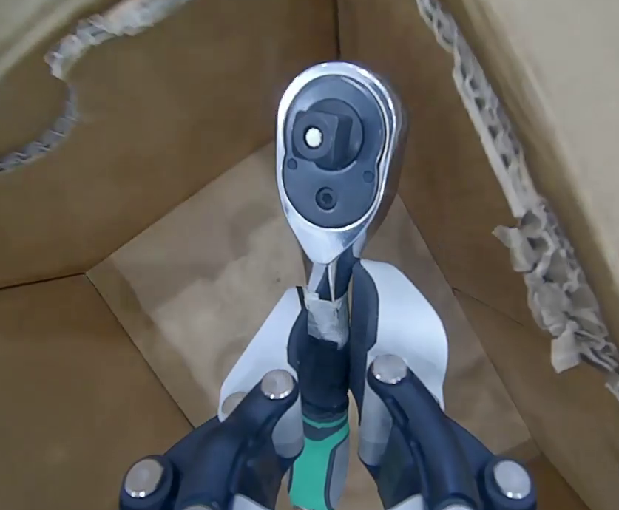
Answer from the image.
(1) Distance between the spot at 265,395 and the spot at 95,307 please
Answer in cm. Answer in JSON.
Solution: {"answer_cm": 20.9}
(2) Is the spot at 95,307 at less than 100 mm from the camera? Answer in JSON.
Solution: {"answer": false}
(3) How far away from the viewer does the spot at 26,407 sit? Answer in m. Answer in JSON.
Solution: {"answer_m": 0.172}
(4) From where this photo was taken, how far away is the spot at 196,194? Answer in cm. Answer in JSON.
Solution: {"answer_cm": 26.2}
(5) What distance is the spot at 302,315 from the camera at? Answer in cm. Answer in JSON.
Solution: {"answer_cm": 11.0}
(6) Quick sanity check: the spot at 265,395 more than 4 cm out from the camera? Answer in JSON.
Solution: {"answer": true}
